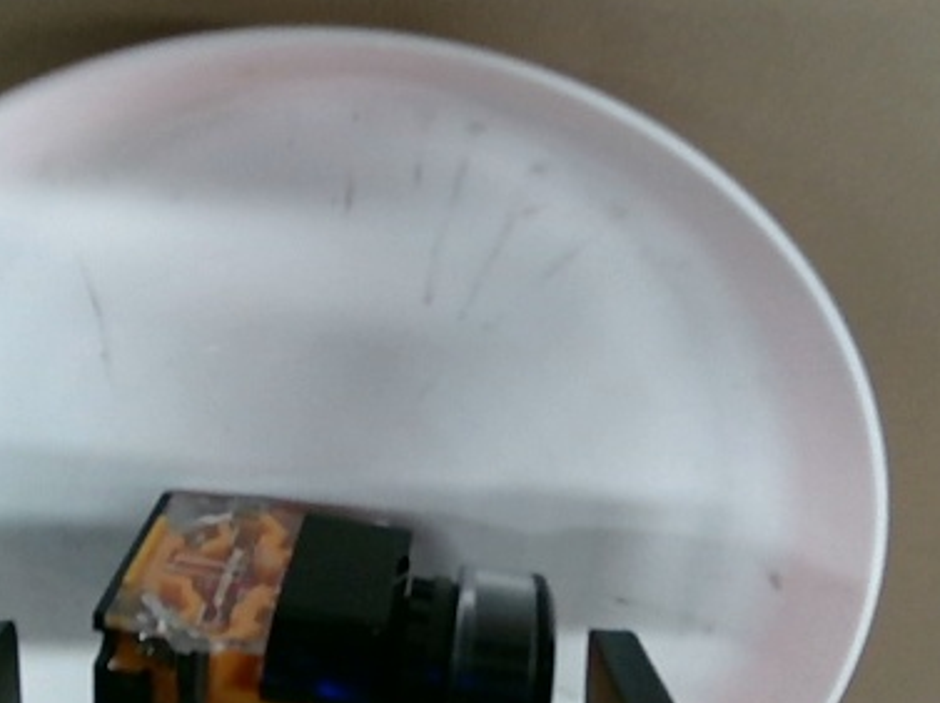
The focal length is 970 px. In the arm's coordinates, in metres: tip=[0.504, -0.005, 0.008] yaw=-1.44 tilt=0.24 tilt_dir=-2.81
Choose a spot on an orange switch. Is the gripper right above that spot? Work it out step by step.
Orange switch: at (317, 659)
Going straight down, the gripper lands at: (312, 652)
Gap right in the picture ~ 0.002 m
Gap up in the picture ~ 0.017 m
Picture right, in the arm's axes = (cos(yaw), sin(yaw)) = (cos(-1.44), sin(-1.44)) = (0.130, -0.991)
Picture up, in the arm's axes = (-sin(yaw), cos(yaw)) = (0.991, 0.130)
Move = gap right * picture right + gap up * picture up = 0.002 * (0.130, -0.991) + 0.017 * (0.991, 0.130) = (0.017, 0.000) m
Goal = tip + move = (0.504, -0.005) + (0.017, 0.000) = (0.521, -0.005) m
Distance to move = sqrt(0.017**2 + 0.000**2) = 0.017 m
Lined up (within 0.02 m)? 0.017 < 0.02, so yes
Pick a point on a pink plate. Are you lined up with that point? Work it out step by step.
Pink plate: at (317, 270)
Going straight down, the gripper lands at: (312, 652)
Gap right in the picture ~ 0.004 m
Gap up in the picture ~ 0.065 m
Picture right, in the arm's axes = (cos(yaw), sin(yaw)) = (cos(-1.44), sin(-1.44)) = (0.130, -0.991)
Picture up, in the arm's axes = (-sin(yaw), cos(yaw)) = (0.991, 0.130)
Move = gap right * picture right + gap up * picture up = 0.004 * (0.130, -0.991) + 0.065 * (0.991, 0.130) = (0.065, 0.004) m
Goal = tip + move = (0.504, -0.005) + (0.065, 0.004) = (0.569, -0.001) m
Distance to move = sqrt(0.065**2 + 0.004**2) = 0.065 m
Lined up (within 0.02 m)? 0.065 >= 0.02, so no
